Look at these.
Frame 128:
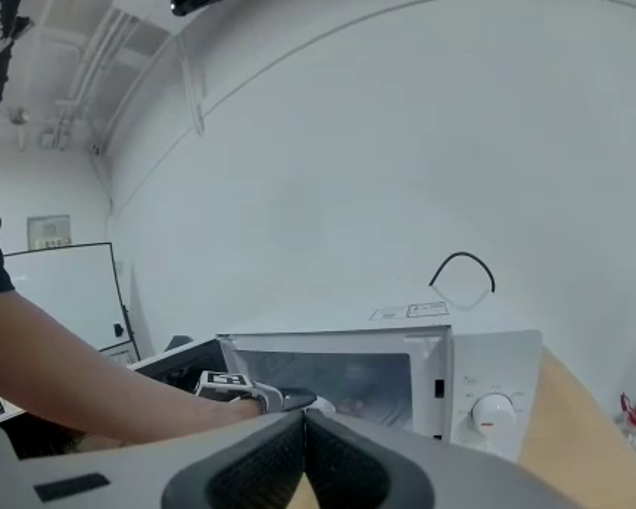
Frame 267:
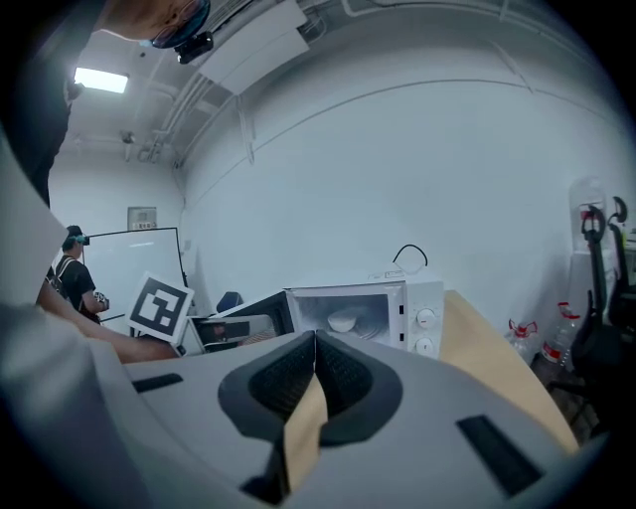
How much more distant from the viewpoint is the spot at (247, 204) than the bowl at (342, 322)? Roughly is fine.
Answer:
Around 742 millimeters.
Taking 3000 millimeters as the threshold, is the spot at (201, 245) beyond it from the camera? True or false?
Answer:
False.
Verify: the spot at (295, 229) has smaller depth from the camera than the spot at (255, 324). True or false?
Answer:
False.
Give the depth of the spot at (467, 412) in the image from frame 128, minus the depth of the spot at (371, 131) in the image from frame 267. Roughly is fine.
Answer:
-592 millimeters.
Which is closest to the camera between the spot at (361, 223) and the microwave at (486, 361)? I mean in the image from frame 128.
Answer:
The microwave at (486, 361).
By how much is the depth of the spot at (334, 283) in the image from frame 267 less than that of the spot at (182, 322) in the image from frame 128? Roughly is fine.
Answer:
875 millimeters.
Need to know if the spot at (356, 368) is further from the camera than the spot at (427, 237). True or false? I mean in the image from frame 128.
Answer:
False.
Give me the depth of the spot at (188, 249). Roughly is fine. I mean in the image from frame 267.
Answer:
Around 1821 millimeters.
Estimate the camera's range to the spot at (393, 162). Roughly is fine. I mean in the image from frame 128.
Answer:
Around 724 millimeters.
